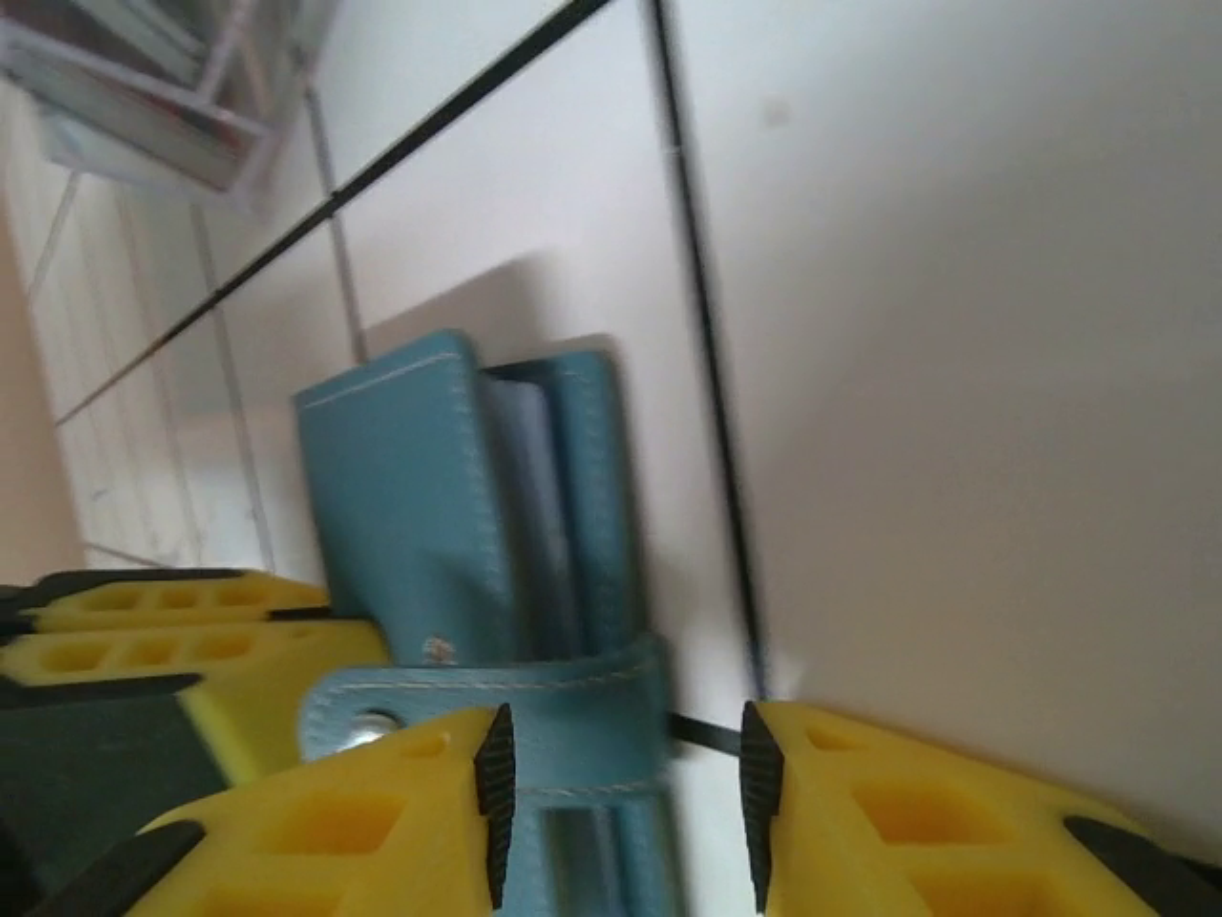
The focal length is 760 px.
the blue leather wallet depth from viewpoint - 0.12 m
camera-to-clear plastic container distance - 0.15 m
